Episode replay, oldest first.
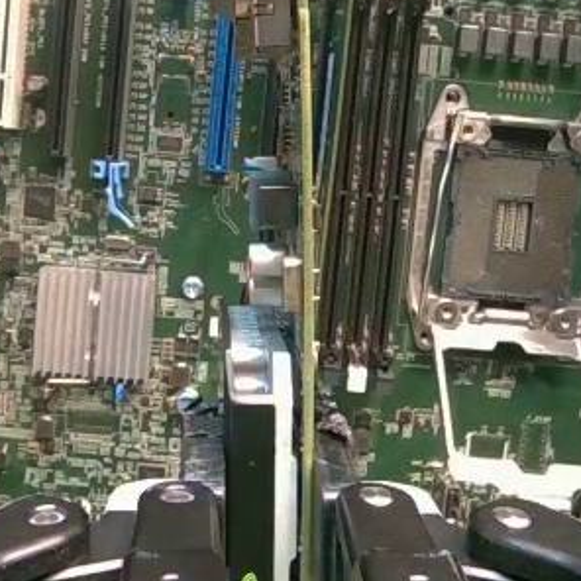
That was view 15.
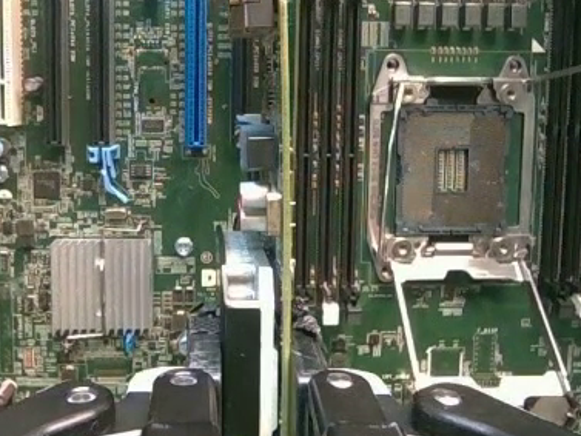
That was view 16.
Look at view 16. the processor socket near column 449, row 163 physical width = 0.050 m.
